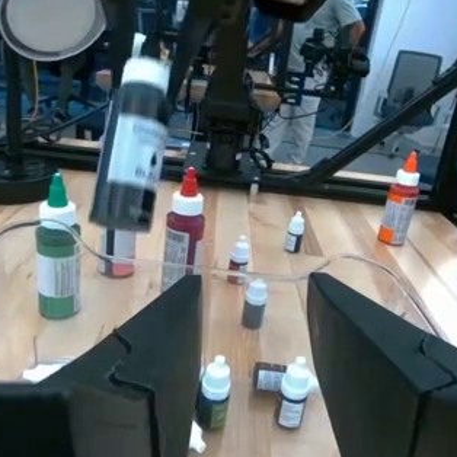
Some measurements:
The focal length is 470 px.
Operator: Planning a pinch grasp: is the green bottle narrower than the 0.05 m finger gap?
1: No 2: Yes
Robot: 2: Yes
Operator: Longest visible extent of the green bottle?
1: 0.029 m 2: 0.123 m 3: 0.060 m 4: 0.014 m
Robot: 2: 0.123 m
